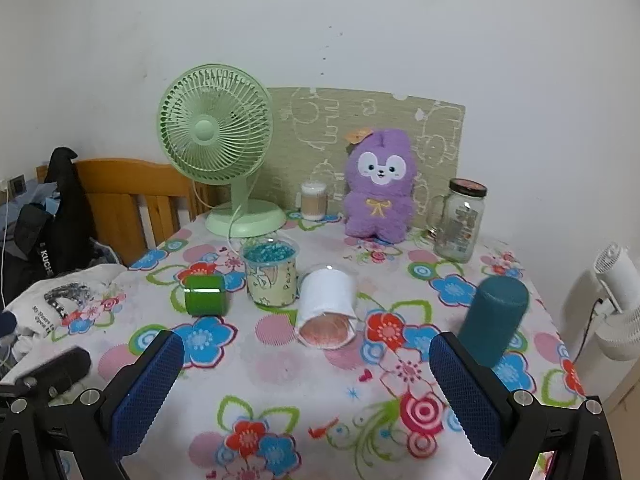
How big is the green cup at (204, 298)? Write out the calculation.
Physical size: about 5.3 cm
Edge pixels: (203, 274), (205, 316)
Size in pixels = sqrt((205 - 203)^2 + (316 - 274)^2) = 42 px
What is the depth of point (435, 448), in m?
0.202
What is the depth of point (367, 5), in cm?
44.4
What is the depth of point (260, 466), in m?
0.195
